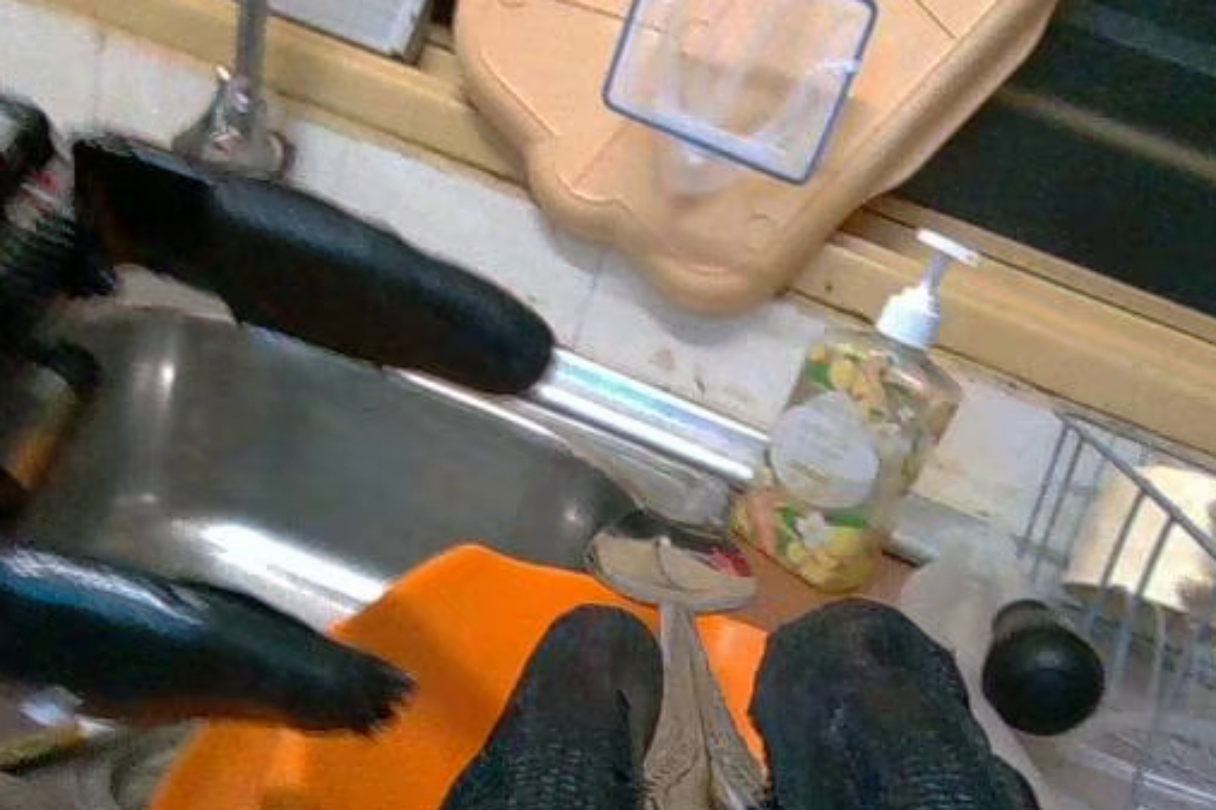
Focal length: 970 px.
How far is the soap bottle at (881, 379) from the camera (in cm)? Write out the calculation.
Real size ~ 17.7 cm
Edges: (788, 567), (952, 240)
Apparent size = sqrt((952 - 788)**2 + (567 - 240)**2) = 366 px
Distance = focal length * real size / apparent size = 970 * 17.7 / 366 = 46.9 cm
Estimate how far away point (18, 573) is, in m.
0.13
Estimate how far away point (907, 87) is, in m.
0.55
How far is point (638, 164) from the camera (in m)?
0.58
